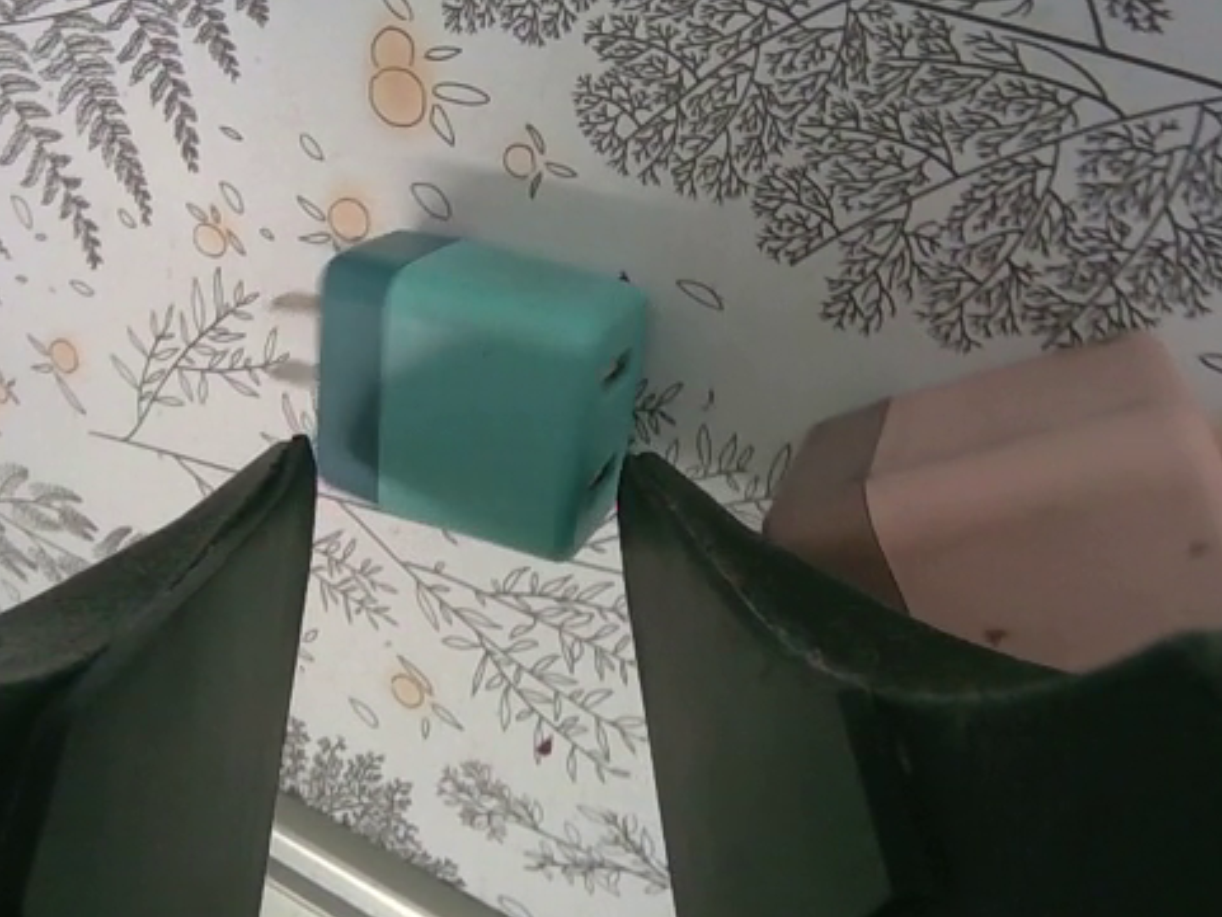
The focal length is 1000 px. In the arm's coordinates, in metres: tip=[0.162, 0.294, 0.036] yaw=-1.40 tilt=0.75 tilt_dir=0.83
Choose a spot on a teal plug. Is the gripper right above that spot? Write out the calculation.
Teal plug: pixel (481, 367)
Spot straight below the gripper: (466, 472)
Error right in the image ≈ 0.003 m
Error up in the image ≈ 0.017 m
Image right, in the arm's axes = (cos(yaw), sin(yaw)) = (cos(-1.40), sin(-1.40)) = (0.170, -0.985)
Image up, in the arm's axes = (-sin(yaw), cos(yaw)) = (0.985, 0.170)
Move = error right * image right + error up * image up = 0.003 * (0.170, -0.985) + 0.017 * (0.985, 0.170) = (0.017, 0.000) m
Goal = tip + move = (0.162, 0.294) + (0.017, 0.000) = (0.179, 0.294) m
Distance to move = sqrt(0.017^2 + 0.000^2) = 0.017 m
Lined up (within 0.02 m)? 0.017 < 0.02, so yes
